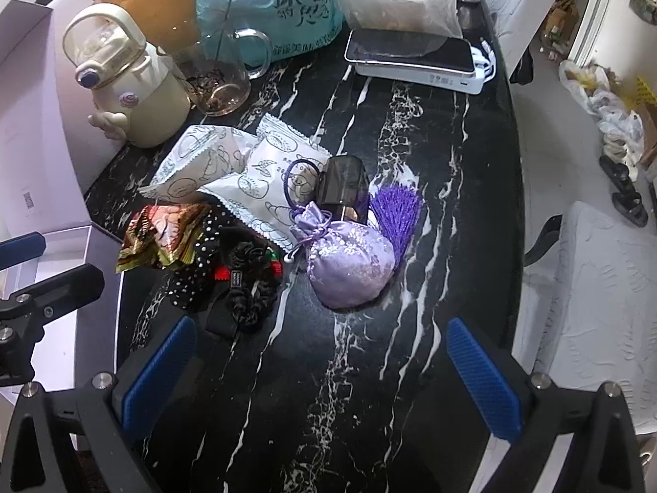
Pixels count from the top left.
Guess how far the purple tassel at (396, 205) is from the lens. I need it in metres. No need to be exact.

0.25 metres.

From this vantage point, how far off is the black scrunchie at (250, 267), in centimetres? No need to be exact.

23 centimetres.

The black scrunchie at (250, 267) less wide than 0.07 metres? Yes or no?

Yes.

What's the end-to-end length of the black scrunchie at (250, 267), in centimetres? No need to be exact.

7 centimetres.

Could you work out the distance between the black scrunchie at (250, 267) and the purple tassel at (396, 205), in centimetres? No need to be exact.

13 centimetres.

